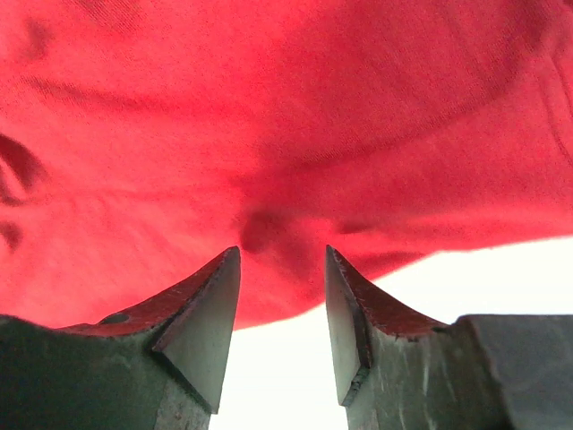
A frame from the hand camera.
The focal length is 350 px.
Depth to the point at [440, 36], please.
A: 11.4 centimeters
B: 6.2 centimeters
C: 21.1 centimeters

A

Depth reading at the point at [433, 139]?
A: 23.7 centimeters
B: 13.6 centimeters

B

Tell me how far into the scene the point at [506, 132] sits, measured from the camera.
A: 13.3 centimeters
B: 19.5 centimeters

A

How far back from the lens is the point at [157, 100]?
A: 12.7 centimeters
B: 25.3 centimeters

A

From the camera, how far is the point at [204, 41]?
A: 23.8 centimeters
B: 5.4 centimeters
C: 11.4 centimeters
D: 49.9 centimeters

C

